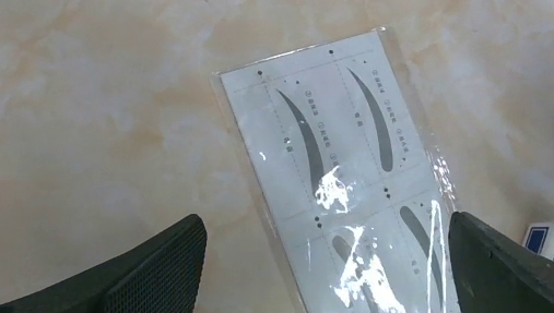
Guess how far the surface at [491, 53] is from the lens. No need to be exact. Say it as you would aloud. twenty-four centimetres
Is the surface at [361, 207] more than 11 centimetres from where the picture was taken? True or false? true
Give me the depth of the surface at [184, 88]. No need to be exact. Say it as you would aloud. twenty-one centimetres
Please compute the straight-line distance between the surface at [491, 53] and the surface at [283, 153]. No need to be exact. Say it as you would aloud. thirteen centimetres
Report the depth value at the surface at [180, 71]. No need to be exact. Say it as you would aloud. twenty-one centimetres
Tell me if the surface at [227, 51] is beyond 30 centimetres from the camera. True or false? false
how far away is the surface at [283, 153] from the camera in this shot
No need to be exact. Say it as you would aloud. twenty-one centimetres
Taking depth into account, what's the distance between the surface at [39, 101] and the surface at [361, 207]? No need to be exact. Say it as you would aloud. fourteen centimetres
